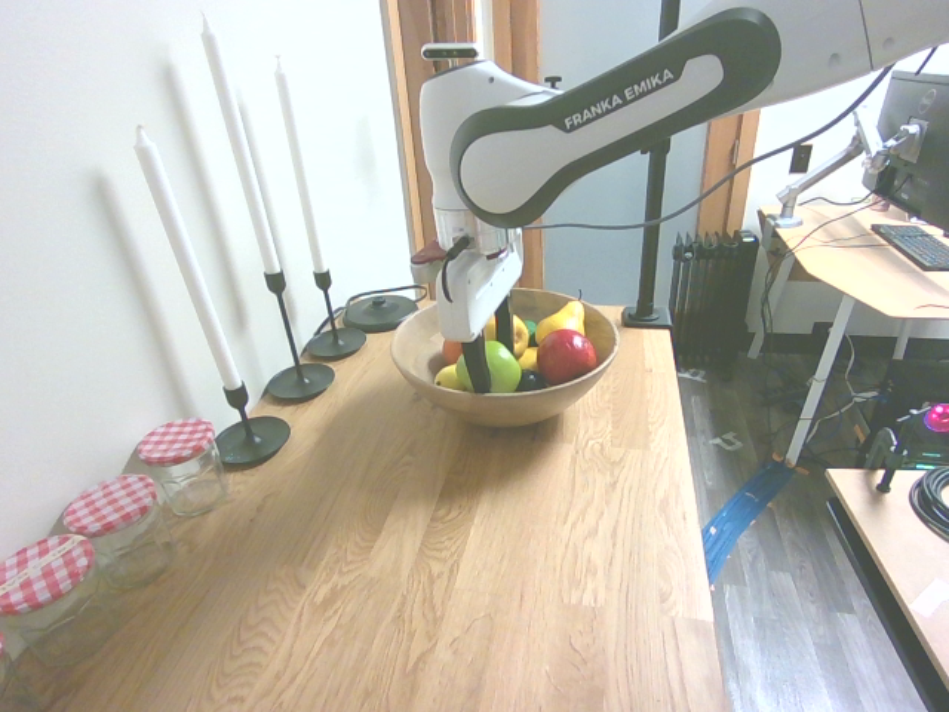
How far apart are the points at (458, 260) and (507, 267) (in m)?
0.116
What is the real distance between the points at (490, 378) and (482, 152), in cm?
28.8
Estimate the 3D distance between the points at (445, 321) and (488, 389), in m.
0.126
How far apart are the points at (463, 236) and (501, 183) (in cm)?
14.5
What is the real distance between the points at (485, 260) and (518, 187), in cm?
16.4
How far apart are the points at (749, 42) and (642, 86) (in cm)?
7.0
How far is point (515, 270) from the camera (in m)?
0.726
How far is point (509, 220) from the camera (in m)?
0.492
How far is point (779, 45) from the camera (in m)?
0.390
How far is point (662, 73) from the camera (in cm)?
40.6
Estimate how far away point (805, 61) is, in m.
0.400
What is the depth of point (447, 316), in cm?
59.8
